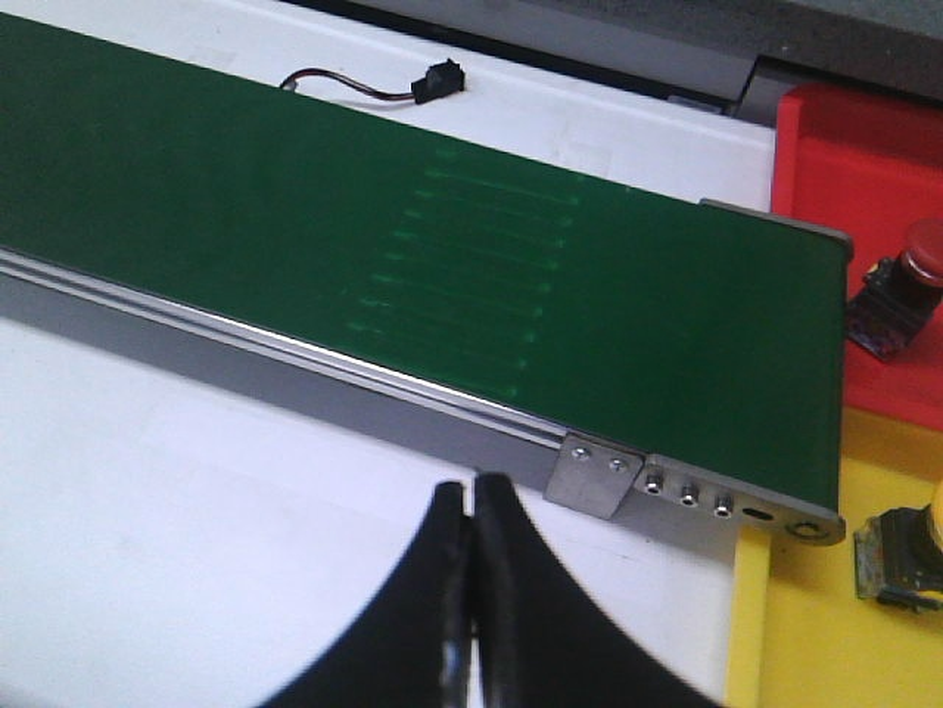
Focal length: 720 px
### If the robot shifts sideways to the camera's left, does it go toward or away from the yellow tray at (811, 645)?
away from

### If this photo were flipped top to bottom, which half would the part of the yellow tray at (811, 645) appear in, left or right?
right

